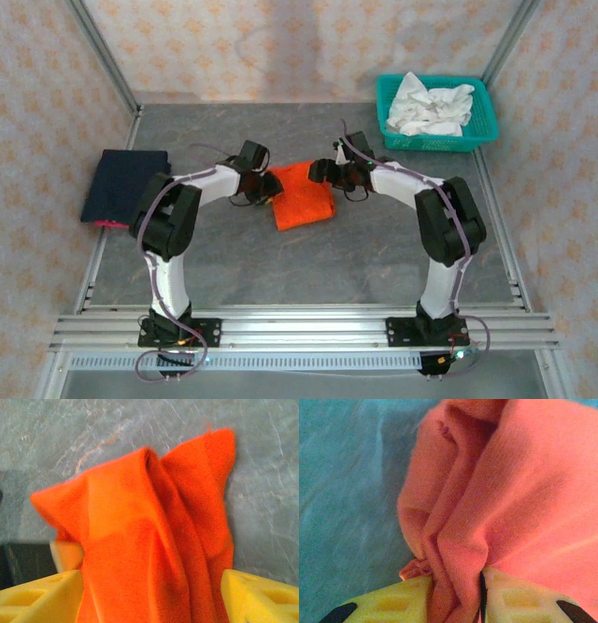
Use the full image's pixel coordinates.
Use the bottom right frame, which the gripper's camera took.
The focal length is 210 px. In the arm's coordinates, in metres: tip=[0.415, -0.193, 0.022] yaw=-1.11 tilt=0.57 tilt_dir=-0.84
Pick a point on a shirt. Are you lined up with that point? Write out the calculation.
Shirt: at (514, 479)
Where the gripper would land: (455, 578)
Offset right in the picture ≈ 0.020 m
Offset up in the picture ≈ 0.045 m
Picture right, in the arm's axes = (cos(yaw), sin(yaw)) = (cos(-1.11), sin(-1.11)) = (0.445, -0.896)
Picture up, in the arm's axes = (-sin(yaw), cos(yaw)) = (0.896, 0.445)
Move = offset right × picture right + offset up × picture up = 0.020 × (0.445, -0.896) + 0.045 × (0.896, 0.445) = (0.049, 0.002) m
Goal = tip + move = (0.415, -0.193) + (0.049, 0.002) = (0.464, -0.191) m
Distance to move = √(0.049² + 0.002²) = 0.049 m
Lined up (within 0.02 m)? 0.049 ≥ 0.02, so no
